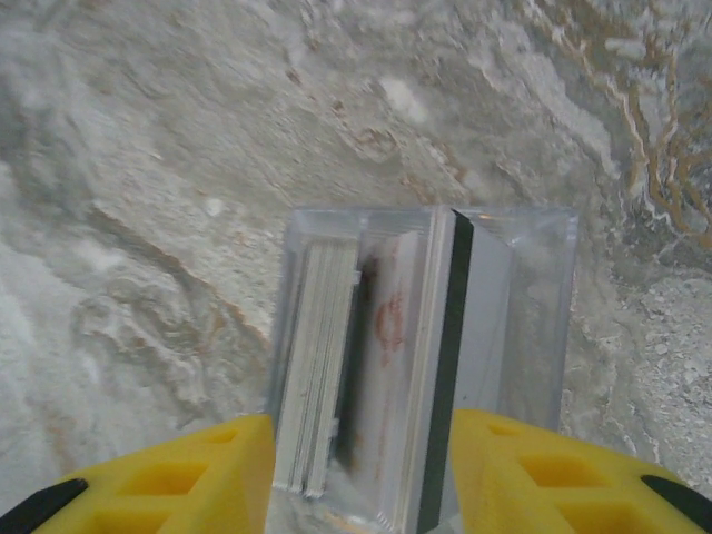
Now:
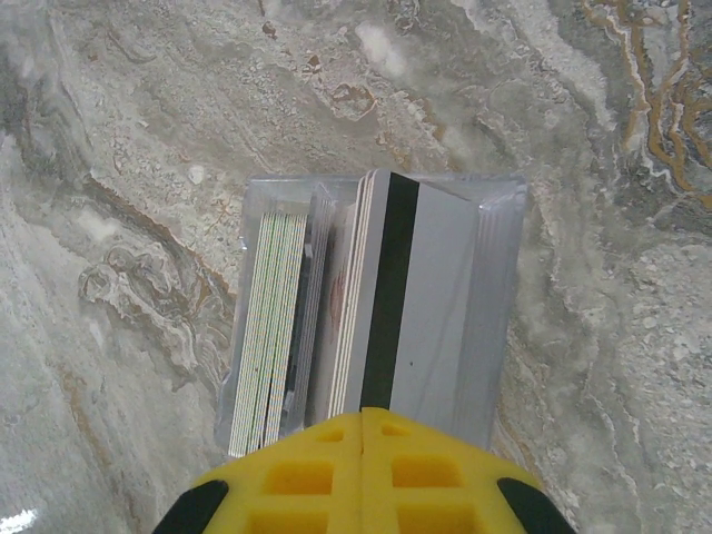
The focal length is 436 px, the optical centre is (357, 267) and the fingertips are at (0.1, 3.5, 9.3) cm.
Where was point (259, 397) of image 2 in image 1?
[304, 424]
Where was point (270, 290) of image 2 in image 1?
[321, 315]
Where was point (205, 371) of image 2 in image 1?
[215, 405]
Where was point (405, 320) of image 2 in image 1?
[462, 348]
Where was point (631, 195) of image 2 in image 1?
[637, 234]
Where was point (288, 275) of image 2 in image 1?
[338, 300]
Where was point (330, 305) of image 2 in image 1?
[378, 328]
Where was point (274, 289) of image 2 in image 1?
[324, 314]
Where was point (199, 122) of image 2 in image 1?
[218, 158]
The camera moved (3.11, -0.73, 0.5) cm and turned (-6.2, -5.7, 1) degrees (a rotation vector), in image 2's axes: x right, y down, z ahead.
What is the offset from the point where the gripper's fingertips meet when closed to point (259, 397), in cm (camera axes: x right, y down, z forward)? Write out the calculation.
Match in image 1: (304, 424)
Lens distortion: small
Without the rotation = (304, 424) rotated by (6.2, 5.7, -1) degrees = (351, 372)
Shift in x = 351 − 259 = 92 px
Pixels from centre = 351 − 357 = -6 px
Depth = (focal length × move right − pixels from centre × move ahead) / shift = (436 × 3.11 − (-6) × 0.5) / 92 = (1355.96 − (-3)) / 92 = 1358.96 / 92 = 14.8 cm
Right of the camera = (x − centre x) × depth / focal length = (259 − 357) × 14.8 / 436 = -3.3 cm
Down from the camera = (y − centre y) × depth / focal length = (397 − 267) × 14.8 / 436 = 4.4 cm
From the fingertips = (right, down, depth) − fingertips = (-3.3, 4.4, 14.8) − (0.1, 3.5, 9.3) = (-3.4, 0.9, 5.5) cm
Between the fingers? no
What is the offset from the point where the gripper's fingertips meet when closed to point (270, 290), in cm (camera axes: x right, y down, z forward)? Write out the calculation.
Match in image 1: (321, 315)
Lens distortion: small
Without the rotation = (321, 315) rotated by (6.2, 5.7, -1) degrees = (365, 268)
Shift in x = 365 − 270 = 95 px
Pixels from centre = 365 − 357 = 8 px
Depth = (focal length × move right − pixels from centre × move ahead) / shift = (436 × 3.11 − 8 × 0.5) / 95 = (1355.96 − 4) / 95 = 1351.96 / 95 = 14.2 cm
Right of the camera = (x − centre x) × depth / focal length = (270 − 357) × 14.2 / 436 = -2.8 cm
Down from the camera = (y − centre y) × depth / focal length = (290 − 267) × 14.2 / 436 = 0.7 cm
From the fingertips = (right, down, depth) − fingertips = (-2.8, 0.7, 14.2) − (0.1, 3.5, 9.3) = (-2.9, -2.8, 4.9) cm
Between the fingers? no
